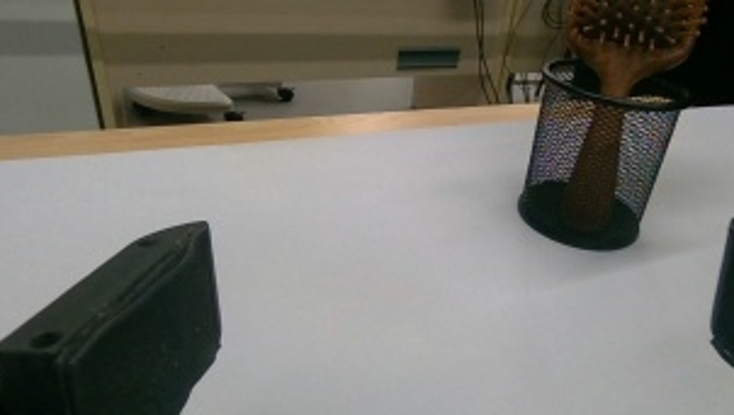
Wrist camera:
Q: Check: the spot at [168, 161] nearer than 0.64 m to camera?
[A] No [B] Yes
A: [B] Yes
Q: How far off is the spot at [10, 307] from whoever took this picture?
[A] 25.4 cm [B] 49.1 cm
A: [A] 25.4 cm
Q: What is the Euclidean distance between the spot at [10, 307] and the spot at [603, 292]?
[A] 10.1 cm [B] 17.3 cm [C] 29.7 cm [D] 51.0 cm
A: [C] 29.7 cm
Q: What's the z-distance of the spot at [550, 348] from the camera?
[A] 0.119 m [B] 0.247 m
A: [B] 0.247 m
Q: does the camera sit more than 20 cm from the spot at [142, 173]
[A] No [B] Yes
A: [B] Yes
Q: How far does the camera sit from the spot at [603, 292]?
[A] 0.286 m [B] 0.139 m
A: [A] 0.286 m
